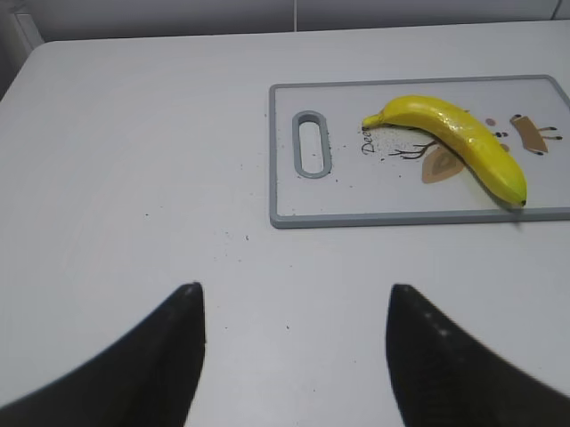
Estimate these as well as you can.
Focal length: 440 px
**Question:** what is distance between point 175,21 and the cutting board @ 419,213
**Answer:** 477 mm

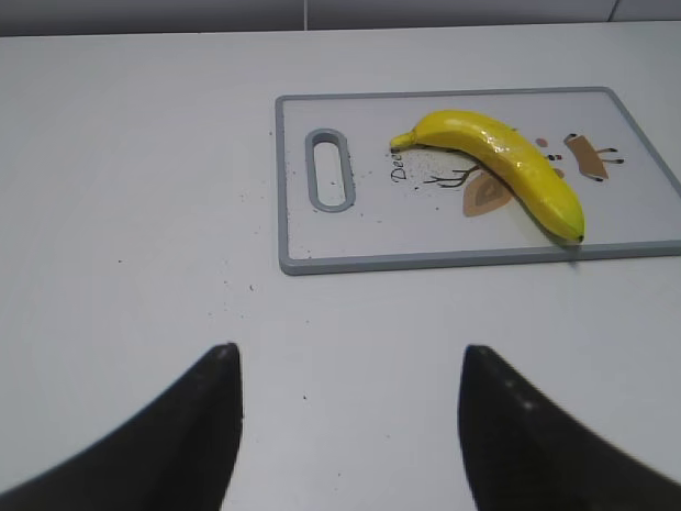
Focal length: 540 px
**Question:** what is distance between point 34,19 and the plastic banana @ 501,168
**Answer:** 555 mm

